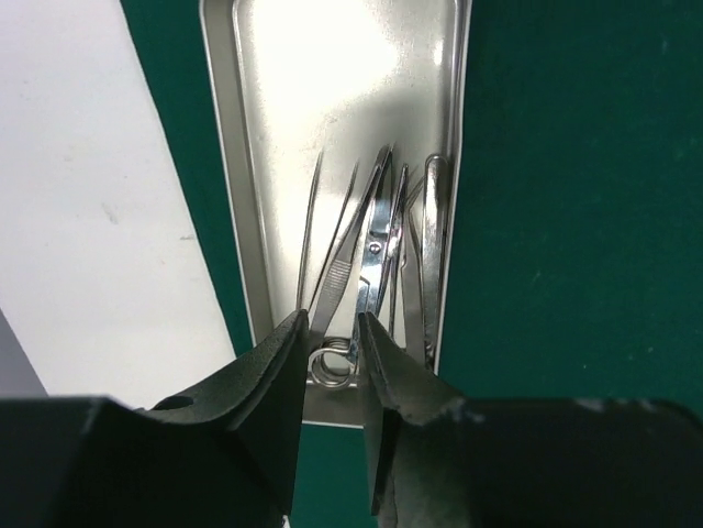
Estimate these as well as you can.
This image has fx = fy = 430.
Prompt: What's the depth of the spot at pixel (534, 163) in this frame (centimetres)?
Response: 17.6 centimetres or so.

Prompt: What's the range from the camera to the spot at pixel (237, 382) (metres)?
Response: Approximately 0.085 metres.

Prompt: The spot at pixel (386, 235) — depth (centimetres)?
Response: 19.9 centimetres or so.

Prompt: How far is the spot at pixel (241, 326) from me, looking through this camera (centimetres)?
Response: It's roughly 23.4 centimetres from the lens.

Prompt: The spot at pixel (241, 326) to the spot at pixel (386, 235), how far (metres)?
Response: It comes to 0.095 metres.

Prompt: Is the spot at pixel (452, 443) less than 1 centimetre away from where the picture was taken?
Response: No

